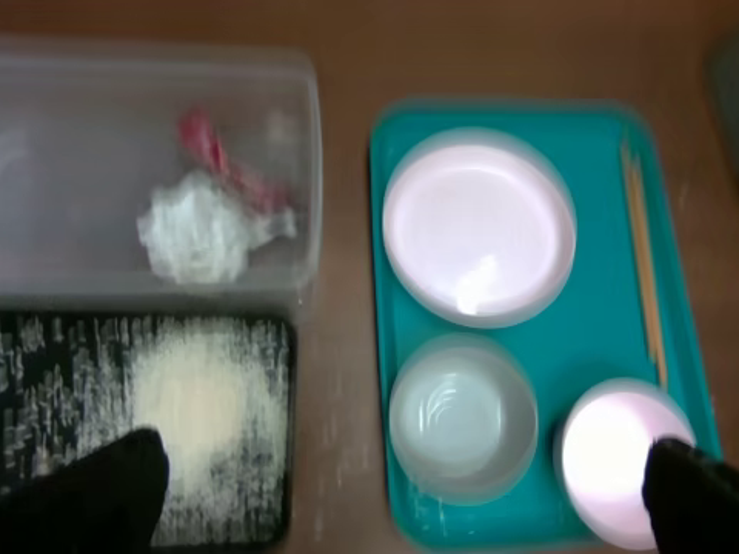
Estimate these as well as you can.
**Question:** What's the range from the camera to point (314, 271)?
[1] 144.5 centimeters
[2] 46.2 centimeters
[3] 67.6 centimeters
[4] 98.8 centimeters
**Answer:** 2

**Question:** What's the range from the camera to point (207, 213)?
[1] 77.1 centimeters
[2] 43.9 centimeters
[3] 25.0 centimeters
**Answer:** 2

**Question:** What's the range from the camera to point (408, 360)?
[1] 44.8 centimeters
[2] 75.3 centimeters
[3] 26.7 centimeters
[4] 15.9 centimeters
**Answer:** 1

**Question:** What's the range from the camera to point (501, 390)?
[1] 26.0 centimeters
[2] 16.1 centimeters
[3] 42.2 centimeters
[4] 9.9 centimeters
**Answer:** 3

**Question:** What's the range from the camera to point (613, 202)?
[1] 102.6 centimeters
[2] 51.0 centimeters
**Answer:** 2

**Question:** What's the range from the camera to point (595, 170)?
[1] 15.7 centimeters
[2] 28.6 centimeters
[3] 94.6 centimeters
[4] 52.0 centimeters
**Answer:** 4

